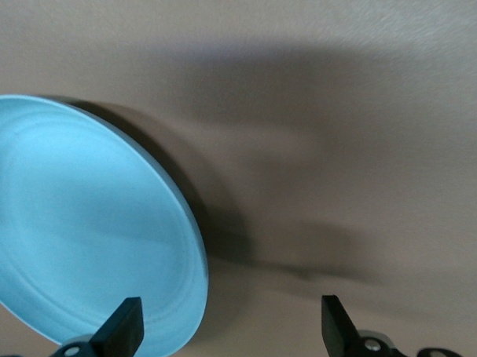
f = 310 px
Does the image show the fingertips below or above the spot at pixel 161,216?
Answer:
below
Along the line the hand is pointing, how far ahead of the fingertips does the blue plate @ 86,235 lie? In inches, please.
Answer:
2.4 in
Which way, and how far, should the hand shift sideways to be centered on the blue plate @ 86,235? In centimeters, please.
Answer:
left 11.1 cm
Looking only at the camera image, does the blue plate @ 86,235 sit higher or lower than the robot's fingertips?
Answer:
higher
